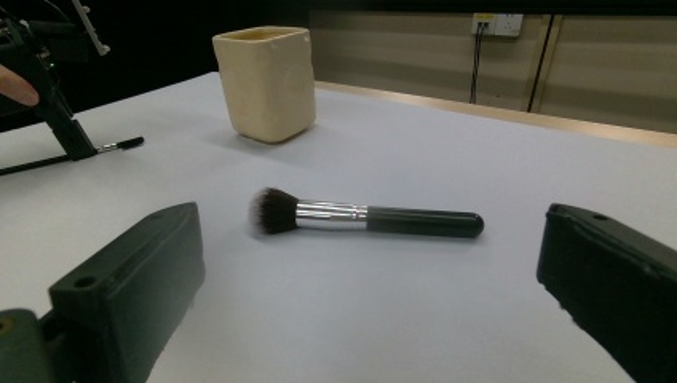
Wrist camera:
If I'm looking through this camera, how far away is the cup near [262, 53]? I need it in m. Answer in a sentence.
The cup near [262, 53] has a depth from the camera of 0.326 m.

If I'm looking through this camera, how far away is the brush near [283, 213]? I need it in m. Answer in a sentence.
The brush near [283, 213] has a depth from the camera of 0.247 m.

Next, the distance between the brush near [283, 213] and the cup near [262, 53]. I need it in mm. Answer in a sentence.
The distance of the brush near [283, 213] from the cup near [262, 53] is about 169 mm.

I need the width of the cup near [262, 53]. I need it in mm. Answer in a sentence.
The real width of the cup near [262, 53] is roughly 96 mm.

